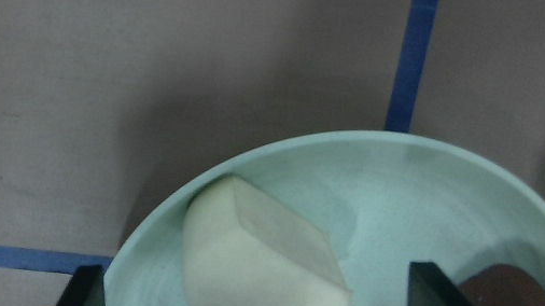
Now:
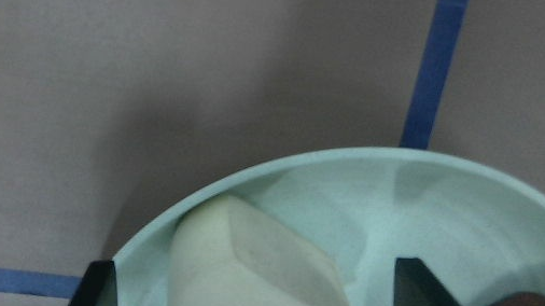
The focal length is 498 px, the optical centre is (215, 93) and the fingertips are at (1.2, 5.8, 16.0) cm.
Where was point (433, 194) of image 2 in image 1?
[414, 176]
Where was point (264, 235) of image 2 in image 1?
[265, 210]
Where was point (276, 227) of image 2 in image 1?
[275, 205]
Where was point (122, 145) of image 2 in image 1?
[139, 136]
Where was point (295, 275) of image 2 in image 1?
[293, 244]
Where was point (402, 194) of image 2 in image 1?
[386, 176]
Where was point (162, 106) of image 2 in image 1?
[174, 100]
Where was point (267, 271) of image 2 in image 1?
[269, 239]
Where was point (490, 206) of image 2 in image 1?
[464, 185]
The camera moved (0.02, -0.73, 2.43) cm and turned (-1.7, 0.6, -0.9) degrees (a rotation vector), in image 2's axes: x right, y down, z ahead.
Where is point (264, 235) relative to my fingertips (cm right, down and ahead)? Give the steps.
Same point in image 1: (265, 210)
Lens distortion: small
With the camera's turn undone = (265, 210) rotated by (1.7, -0.6, 0.9) degrees = (258, 195)
Shift in y = 195 - 235 = -40 px
Pixels from centre = 195 - 93 = 102 px
Depth = (focal length * move down - pixels from centre * move ahead) / shift = (498 * (-0.73) - 102 * 2.43) / (-40) = (-363.54 - 247.86) / (-40) = -611.4 / (-40) = 15.3 cm
Right of the camera = (x - centre x) * depth / focal length = (264 - 215) * 15.3 / 498 = 1.5 cm
Down from the camera = (y - centre y) * depth / focal length = (235 - 93) * 15.3 / 498 = 4.4 cm
From the fingertips = (right, down, depth) - fingertips = (1.5, 4.4, 15.3) - (1.2, 5.8, 16.0) = (0.3, -1.4, -0.7) cm
Between the fingers? maybe
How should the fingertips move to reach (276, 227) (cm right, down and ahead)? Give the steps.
Same point in image 1: (275, 205)
Lens distortion: small
With the camera's turn undone = (275, 205) rotated by (1.7, -0.6, 0.9) degrees = (268, 190)
Shift in y = 190 - 227 = -37 px
Pixels from centre = 190 - 93 = 97 px
Depth = (focal length * move down - pixels from centre * move ahead) / shift = (498 * (-0.73) - 97 * 2.43) / (-37) = (-363.54 - 235.71) / (-37) = -599.25 / (-37) = 16.2 cm
Right of the camera = (x - centre x) * depth / focal length = (276 - 215) * 16.2 / 498 = 2.0 cm
Down from the camera = (y - centre y) * depth / focal length = (227 - 93) * 16.2 / 498 = 4.4 cm
From the fingertips = (right, down, depth) - fingertips = (2.0, 4.4, 16.2) - (1.2, 5.8, 16.0) = (0.8, -1.4, 0.2) cm
Between the fingers? maybe
